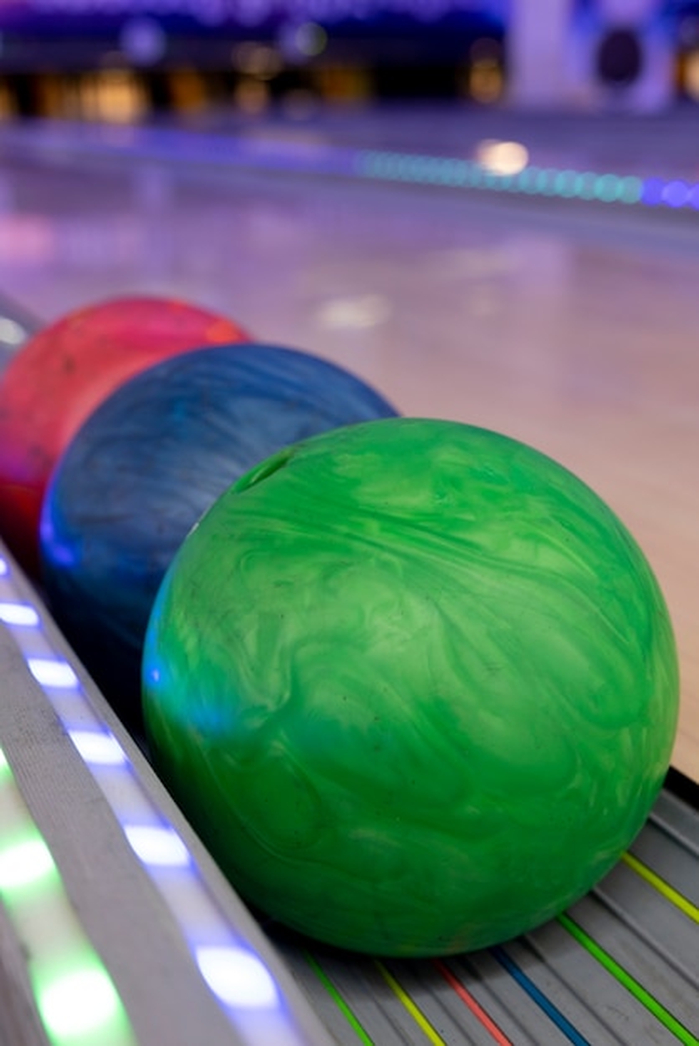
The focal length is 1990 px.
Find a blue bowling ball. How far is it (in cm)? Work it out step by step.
Pixel: (171, 485)
Endpoints: (57, 619), (285, 348)
Size in pixels = √((285 - 57)² + (619 - 348)²) = 354 px
Physical size ≈ 18.3 cm
Distance from the camera = focal length · physical size / size in pixels = 1990 · 18.3 / 354 = 102.9 cm
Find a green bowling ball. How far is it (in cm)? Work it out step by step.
Pixel: (410, 689)
Endpoints: (265, 463), (561, 909)
Size in pixels = √((561 - 265)² + (909 - 463)²) = 535 px
Physical size ≈ 22.0 cm
Distance from the camera = focal length · physical size / size in pixels = 1990 · 22.0 / 535 = 81.8 cm
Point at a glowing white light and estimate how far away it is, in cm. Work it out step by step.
Pixel: (238, 978)
Endpoints: (196, 949), (276, 1003)
Size in pixels = √((276 - 196)² + (1003 - 949)²) = 97 px
Physical size ≈ 3.4 cm
Distance from the camera = focal length · physical size / size in pixels = 1990 · 3.4 / 97 = 69.8 cm
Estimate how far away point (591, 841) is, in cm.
82.9
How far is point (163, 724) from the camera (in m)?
0.86
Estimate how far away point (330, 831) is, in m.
0.81
